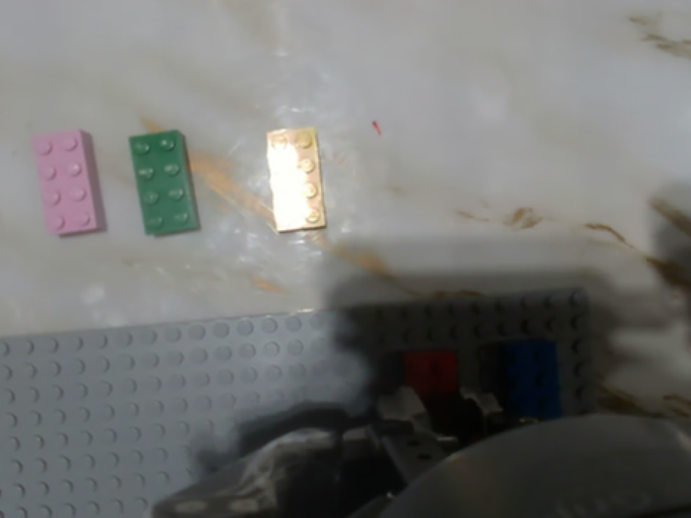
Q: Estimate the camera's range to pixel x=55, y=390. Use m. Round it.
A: About 0.21 m
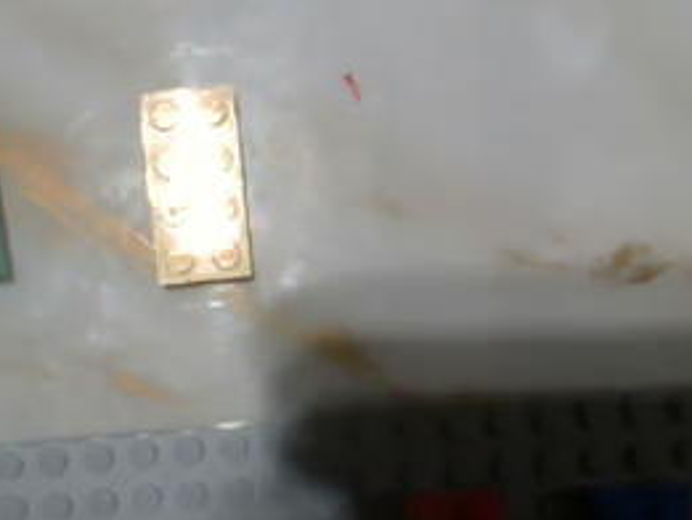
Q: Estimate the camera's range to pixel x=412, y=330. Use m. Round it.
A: About 0.21 m
